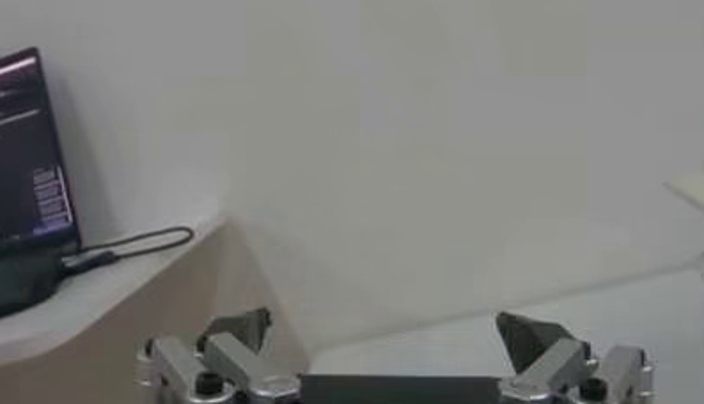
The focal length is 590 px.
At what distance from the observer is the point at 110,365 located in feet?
2.63

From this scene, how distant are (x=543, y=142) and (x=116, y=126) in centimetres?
51.9

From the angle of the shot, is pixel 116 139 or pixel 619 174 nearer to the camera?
pixel 619 174

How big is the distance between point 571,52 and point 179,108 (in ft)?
1.52

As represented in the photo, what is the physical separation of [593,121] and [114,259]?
52.9 centimetres

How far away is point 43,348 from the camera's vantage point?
16.72 inches

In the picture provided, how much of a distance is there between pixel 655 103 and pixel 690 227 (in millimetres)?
146

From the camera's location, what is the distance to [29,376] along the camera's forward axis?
828mm

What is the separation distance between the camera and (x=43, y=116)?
71.7 centimetres

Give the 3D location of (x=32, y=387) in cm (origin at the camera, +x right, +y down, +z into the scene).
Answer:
(-44.6, 25.8, 83.0)

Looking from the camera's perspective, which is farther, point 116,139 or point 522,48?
point 116,139

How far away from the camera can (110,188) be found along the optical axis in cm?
75.0

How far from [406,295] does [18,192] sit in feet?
1.65

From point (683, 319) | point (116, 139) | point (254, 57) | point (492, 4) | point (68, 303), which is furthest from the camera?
point (116, 139)

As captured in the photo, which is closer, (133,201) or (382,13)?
(382,13)

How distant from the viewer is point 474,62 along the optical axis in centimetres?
64.6

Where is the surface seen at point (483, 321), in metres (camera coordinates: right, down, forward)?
(0.152, 0.137, 0.676)

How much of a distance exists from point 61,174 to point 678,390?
2.290ft

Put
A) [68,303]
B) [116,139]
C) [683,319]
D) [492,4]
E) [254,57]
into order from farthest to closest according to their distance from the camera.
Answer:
[116,139], [254,57], [492,4], [683,319], [68,303]

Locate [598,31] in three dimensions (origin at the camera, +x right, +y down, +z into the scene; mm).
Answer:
(267, -185, 618)

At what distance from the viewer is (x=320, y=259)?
72.4 centimetres

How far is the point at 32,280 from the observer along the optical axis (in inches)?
20.37

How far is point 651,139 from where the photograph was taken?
63.3 cm
